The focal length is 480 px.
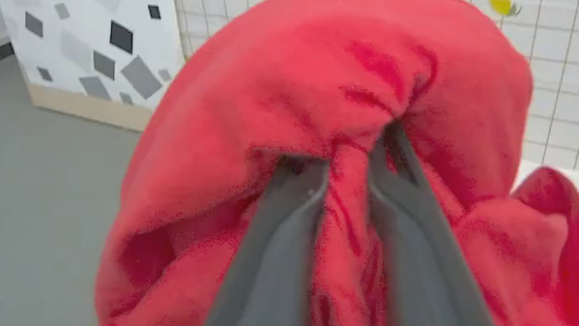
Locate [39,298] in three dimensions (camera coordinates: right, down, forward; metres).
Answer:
(-0.425, 0.225, 0.880)

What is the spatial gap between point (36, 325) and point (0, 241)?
0.240 meters

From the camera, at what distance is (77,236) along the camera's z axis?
3.219ft

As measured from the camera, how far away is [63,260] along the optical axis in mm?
939

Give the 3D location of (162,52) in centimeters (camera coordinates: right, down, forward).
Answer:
(-27.6, -24.0, 102.7)

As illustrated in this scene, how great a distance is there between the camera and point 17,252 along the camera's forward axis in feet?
3.165

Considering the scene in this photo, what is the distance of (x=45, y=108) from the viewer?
137.0 centimetres

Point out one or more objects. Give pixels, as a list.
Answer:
- garment (339, 71)

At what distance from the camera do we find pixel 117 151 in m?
1.189

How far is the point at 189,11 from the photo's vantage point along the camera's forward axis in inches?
36.66

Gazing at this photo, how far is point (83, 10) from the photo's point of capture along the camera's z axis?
1057mm

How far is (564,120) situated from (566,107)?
24 mm

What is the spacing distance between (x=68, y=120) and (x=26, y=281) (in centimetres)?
53.7

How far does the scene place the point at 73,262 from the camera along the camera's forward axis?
3.059 ft

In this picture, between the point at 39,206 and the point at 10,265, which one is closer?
the point at 10,265

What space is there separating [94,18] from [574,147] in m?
1.002
